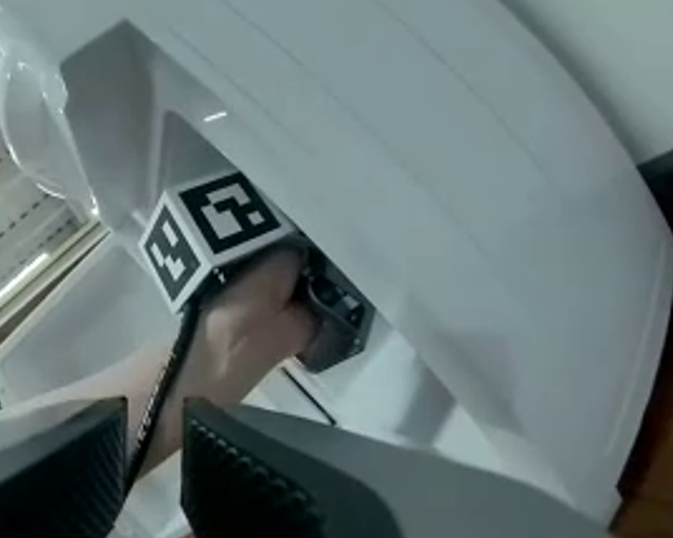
Question: Need the farther of pixel column 136, row 214 and pixel column 262, row 1 from the camera.
A: pixel column 262, row 1
B: pixel column 136, row 214
Answer: B

Question: Say which is nearer to the lens: pixel column 290, row 245 or pixel column 144, row 511.
A: pixel column 290, row 245
B: pixel column 144, row 511
Answer: A

Question: From the camera, how far is pixel column 247, row 245?
A: 23.9 cm
B: 43.3 cm
C: 78.6 cm
D: 13.1 cm
Answer: A

Question: What's the depth of pixel column 292, row 343 in this frame?
A: 155.8 cm
B: 27.5 cm
C: 49.0 cm
D: 87.4 cm
Answer: B

Question: What's the depth to pixel column 290, row 325?
A: 27.4 cm
B: 15.8 cm
Answer: A

